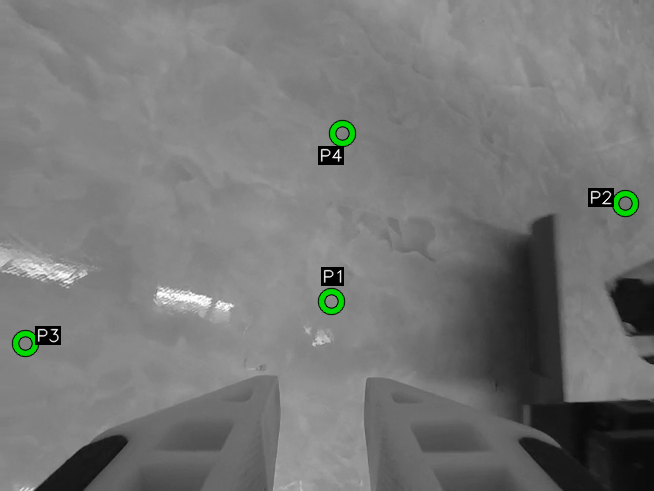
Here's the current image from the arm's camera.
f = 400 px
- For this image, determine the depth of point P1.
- about 23.6 cm
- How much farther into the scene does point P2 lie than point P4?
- about 13.3 cm
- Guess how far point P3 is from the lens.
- about 17.1 cm
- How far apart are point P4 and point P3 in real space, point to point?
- about 19.5 cm
